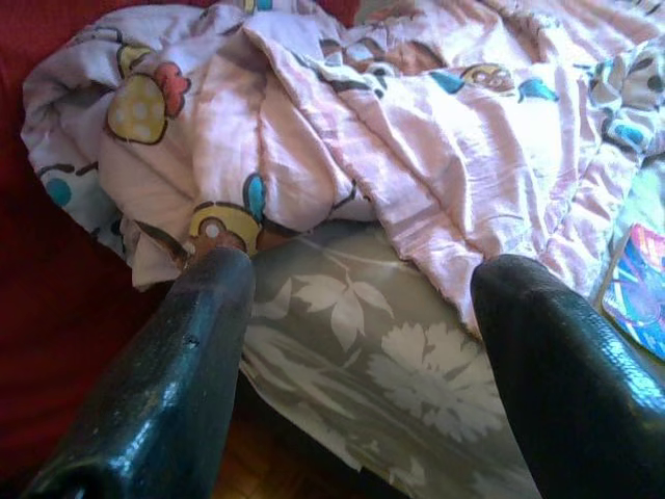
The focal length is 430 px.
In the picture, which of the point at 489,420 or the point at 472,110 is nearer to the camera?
the point at 489,420

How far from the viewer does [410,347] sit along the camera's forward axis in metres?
0.320

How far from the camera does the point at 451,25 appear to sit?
0.647 meters

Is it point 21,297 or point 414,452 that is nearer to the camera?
point 414,452

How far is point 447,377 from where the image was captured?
308 millimetres

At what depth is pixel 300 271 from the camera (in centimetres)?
35.6

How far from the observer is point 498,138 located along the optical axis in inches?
15.27

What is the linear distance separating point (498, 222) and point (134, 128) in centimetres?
31.9

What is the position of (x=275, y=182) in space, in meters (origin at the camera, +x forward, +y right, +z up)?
(0.319, -0.044, 0.053)

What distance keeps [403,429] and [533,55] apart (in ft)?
1.810

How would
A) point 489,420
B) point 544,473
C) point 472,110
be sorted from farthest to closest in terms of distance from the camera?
point 472,110 > point 489,420 > point 544,473

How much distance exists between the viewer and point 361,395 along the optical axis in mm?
372

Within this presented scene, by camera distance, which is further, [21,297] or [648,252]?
[21,297]

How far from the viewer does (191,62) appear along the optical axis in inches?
14.36

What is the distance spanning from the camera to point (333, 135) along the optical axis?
1.132 ft

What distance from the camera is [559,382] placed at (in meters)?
0.066

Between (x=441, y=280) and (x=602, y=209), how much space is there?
18.0 cm

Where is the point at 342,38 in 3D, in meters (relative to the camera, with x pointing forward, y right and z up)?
(0.604, 0.014, 0.312)

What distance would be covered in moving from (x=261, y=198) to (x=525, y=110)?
0.306 m

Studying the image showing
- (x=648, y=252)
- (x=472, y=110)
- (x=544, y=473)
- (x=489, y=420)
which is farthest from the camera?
(x=472, y=110)

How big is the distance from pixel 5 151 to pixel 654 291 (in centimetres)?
59.6

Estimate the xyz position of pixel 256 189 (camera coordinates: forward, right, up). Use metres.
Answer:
(0.315, -0.059, 0.047)

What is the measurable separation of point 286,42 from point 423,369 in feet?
1.218
